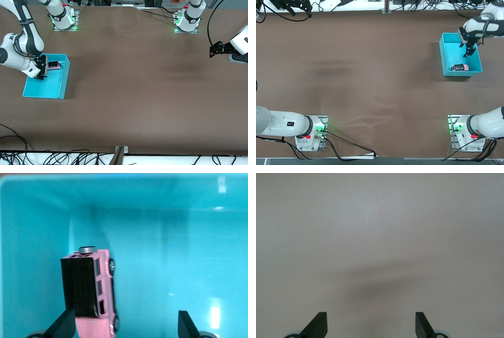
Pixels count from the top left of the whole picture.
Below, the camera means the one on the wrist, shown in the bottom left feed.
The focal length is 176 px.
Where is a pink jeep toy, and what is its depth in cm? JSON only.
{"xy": [91, 295], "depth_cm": 19.6}
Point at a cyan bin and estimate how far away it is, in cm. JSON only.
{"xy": [34, 195], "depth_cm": 18.0}
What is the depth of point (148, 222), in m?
0.230
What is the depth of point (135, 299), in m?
0.243
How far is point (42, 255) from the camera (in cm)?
20.9
